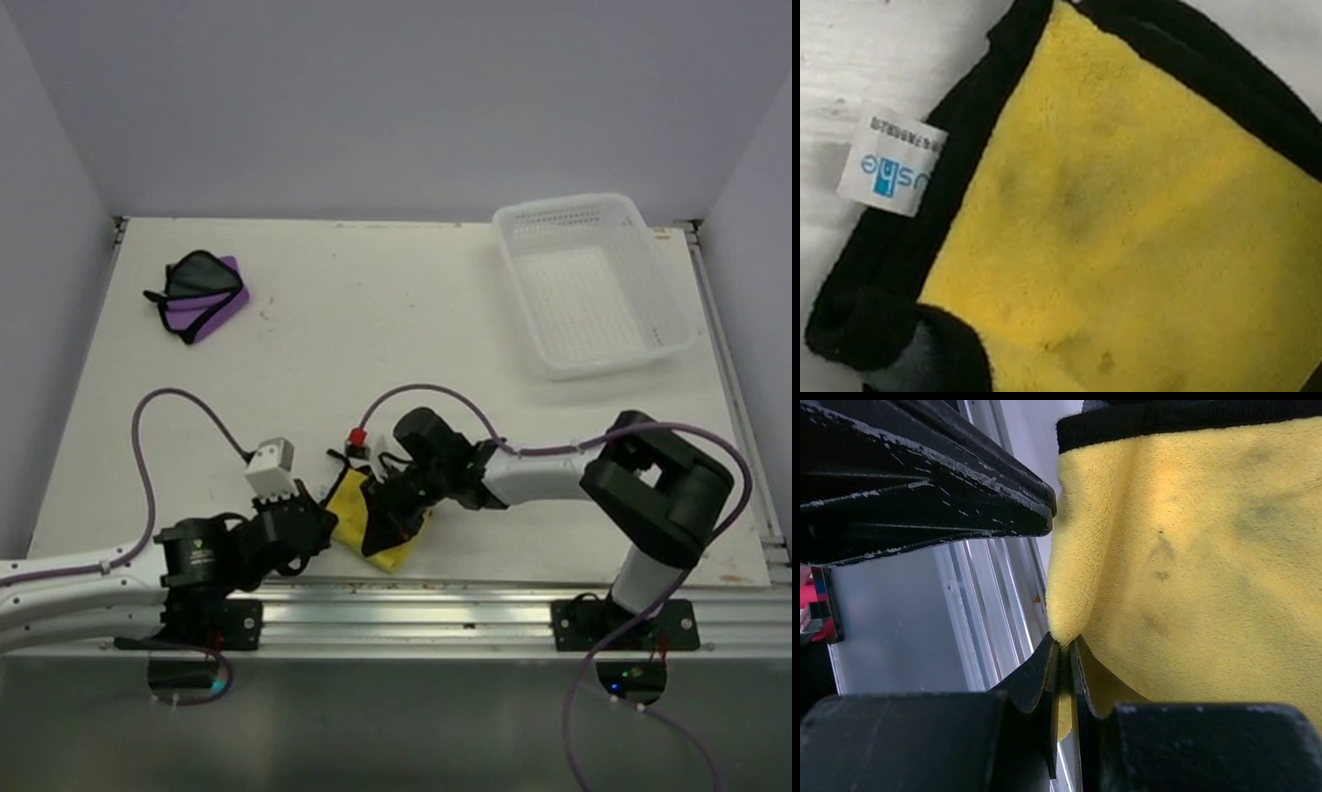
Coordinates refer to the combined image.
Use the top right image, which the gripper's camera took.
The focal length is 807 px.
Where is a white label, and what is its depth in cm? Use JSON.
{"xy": [891, 155], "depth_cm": 17.7}
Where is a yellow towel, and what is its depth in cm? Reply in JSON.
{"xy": [1149, 275], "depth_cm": 21.4}
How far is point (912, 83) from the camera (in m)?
0.186
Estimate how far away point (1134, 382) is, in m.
0.211
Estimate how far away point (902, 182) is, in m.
0.178
